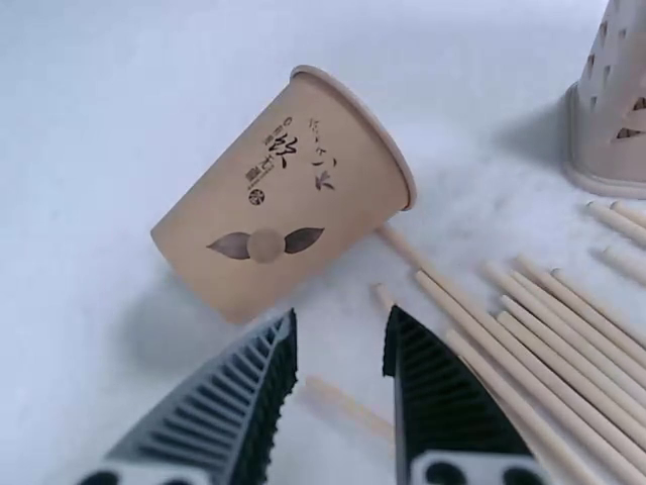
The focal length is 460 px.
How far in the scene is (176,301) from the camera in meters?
0.19

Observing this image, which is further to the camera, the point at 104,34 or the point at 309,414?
the point at 104,34

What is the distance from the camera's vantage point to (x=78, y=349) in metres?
0.18

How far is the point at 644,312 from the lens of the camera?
16.0cm

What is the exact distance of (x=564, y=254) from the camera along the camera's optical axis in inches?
6.80

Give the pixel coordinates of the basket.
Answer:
[611, 111]

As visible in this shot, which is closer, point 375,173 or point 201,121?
point 375,173

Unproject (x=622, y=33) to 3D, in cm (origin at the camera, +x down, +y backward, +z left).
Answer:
(-6.5, -14.7, -10.0)

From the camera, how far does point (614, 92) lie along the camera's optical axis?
5.86 inches

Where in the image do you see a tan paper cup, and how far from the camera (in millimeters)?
(283, 193), 141 millimeters

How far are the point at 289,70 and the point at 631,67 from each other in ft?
0.49

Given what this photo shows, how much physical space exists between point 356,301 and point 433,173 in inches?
2.60

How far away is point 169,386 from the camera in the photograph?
170mm

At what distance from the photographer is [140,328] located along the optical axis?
18.3 centimetres

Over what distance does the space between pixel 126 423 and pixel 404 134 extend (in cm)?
16.2

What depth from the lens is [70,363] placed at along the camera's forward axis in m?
0.18

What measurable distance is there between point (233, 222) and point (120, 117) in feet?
0.45

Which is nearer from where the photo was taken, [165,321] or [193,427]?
[193,427]

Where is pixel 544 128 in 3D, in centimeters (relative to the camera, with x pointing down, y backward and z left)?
(-4.7, -19.8, -10.0)
